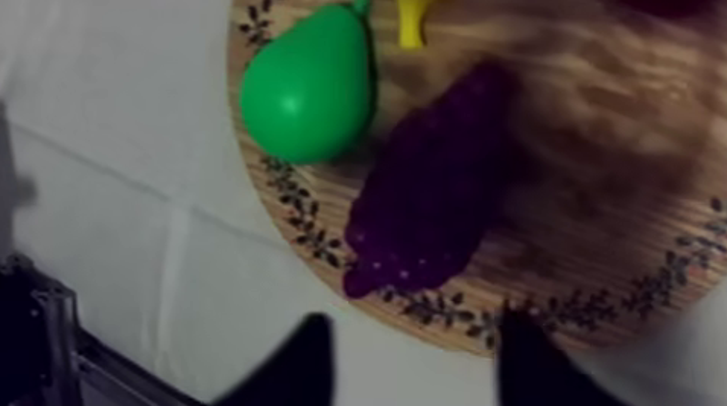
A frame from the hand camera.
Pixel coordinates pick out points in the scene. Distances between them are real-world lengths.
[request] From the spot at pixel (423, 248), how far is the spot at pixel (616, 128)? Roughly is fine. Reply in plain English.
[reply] Measured in 3D, the distance from the spot at pixel (423, 248) to the spot at pixel (616, 128) is 11cm.
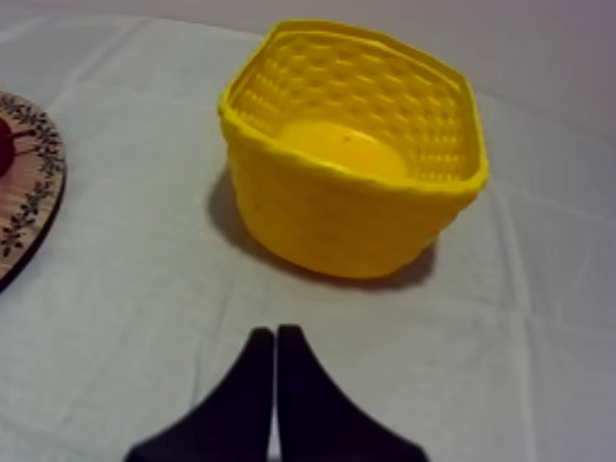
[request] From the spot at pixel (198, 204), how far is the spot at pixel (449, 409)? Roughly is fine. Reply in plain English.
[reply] Measured in 3D, the distance from the spot at pixel (198, 204) to the spot at pixel (449, 409) is 24cm.
